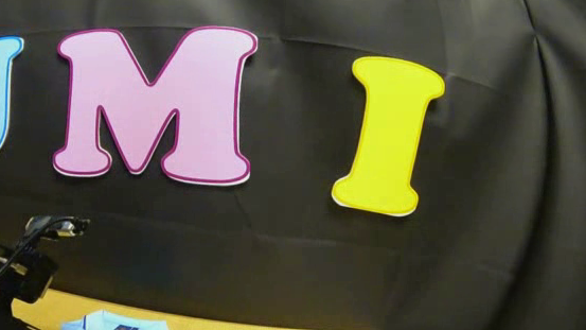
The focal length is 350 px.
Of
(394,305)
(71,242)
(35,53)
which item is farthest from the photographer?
(394,305)

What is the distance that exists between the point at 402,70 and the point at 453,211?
0.291 m

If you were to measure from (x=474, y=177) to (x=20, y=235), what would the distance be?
908mm

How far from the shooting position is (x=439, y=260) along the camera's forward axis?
1.995 ft

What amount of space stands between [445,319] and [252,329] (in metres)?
0.432

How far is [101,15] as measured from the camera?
477mm

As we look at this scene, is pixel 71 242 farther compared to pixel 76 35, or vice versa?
pixel 71 242

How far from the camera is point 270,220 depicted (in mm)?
571

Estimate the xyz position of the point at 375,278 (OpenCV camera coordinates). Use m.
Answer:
(0.171, 0.233, 0.614)

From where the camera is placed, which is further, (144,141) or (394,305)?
(394,305)

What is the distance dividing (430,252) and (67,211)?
27.53 inches

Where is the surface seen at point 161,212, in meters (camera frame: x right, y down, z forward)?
(-0.224, 0.092, 0.549)

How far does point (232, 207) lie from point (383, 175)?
10.32 inches

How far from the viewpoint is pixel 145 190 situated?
0.537 metres

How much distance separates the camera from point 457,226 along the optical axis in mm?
595

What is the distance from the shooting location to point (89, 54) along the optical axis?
1.576ft

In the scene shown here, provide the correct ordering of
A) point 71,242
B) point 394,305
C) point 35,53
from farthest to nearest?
point 394,305 > point 71,242 > point 35,53

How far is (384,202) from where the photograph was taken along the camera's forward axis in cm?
57.6

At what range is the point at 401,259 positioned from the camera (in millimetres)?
606

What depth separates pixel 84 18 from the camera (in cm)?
47.3

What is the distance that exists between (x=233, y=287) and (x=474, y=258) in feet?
1.629

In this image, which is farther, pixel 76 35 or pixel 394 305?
pixel 394 305

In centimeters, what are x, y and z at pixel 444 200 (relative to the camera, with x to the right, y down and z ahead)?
(28.4, 5.9, 58.3)
